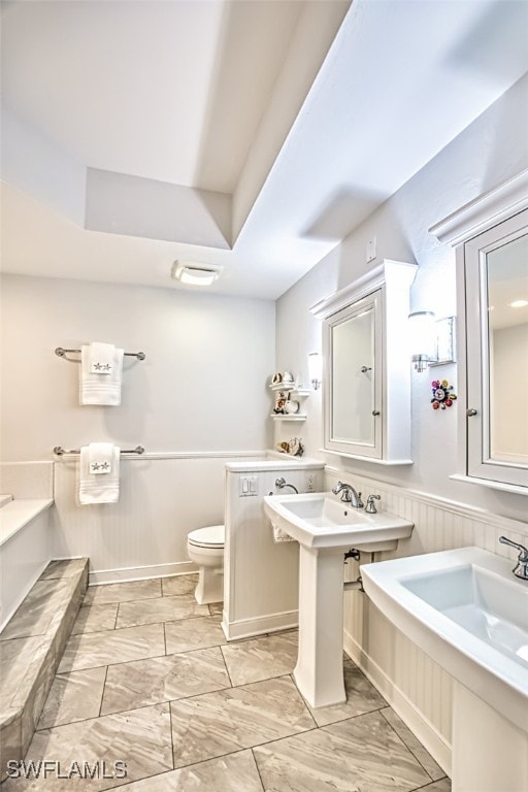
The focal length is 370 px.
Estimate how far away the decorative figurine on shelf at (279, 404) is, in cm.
299.7
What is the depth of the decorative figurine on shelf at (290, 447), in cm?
280.3
